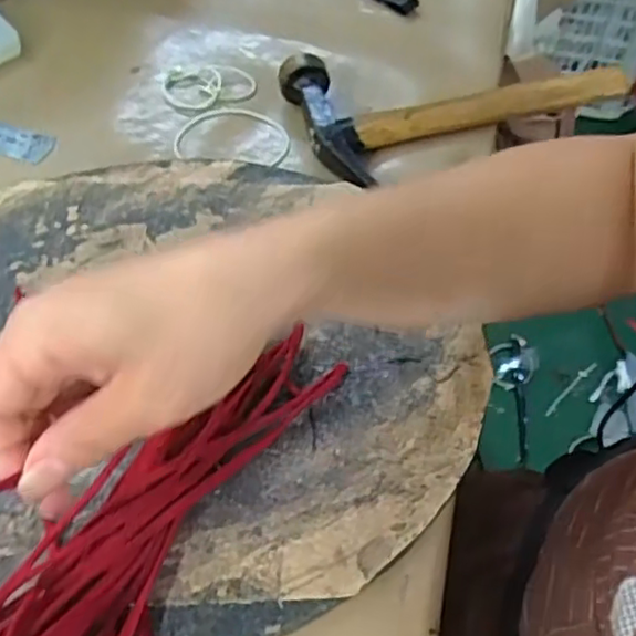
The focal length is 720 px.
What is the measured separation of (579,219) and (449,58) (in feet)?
0.88

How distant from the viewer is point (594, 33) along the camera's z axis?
131.3 centimetres

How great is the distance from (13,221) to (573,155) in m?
0.31

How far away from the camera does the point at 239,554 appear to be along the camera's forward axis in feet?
1.06

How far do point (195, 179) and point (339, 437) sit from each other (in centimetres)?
19.0

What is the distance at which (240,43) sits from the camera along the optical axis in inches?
21.43

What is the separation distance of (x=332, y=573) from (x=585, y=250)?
19.4cm

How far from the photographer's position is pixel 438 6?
555mm

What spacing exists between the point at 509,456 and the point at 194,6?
2.740ft

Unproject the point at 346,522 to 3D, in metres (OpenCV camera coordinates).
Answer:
(0.014, 0.096, 0.333)

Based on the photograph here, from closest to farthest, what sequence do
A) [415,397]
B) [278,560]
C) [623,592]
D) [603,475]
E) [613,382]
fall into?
[623,592]
[278,560]
[415,397]
[603,475]
[613,382]

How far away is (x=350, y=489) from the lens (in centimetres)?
34.2

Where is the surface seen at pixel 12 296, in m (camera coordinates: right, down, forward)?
(-0.162, -0.010, 0.401)

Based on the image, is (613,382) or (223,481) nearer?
(223,481)

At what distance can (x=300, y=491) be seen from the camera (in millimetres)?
342

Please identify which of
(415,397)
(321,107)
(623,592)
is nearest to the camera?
(623,592)

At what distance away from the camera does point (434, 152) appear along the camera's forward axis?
486 mm

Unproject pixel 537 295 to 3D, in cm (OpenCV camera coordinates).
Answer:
(10.8, -1.0, 34.9)

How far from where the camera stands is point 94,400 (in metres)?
0.26

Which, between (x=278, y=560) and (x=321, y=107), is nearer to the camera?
(x=278, y=560)

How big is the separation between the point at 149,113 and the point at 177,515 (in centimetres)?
28.7

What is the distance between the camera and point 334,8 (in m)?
0.56
